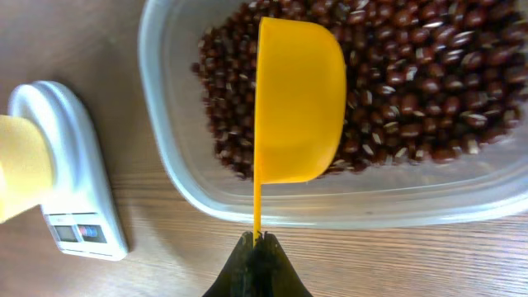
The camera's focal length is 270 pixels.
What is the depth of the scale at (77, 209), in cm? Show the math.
Actual size ≈ 21.6 cm
Edges: (37, 81), (97, 257)
Size in the image = √((97 - 37)² + (257 - 81)²) = 186 px
Distance = focal length · actual size / size in the image = 270 · 21.6 / 186 = 31.4 cm
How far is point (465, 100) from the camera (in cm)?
9.4
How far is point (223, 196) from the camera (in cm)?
13.0
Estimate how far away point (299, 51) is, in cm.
9.7
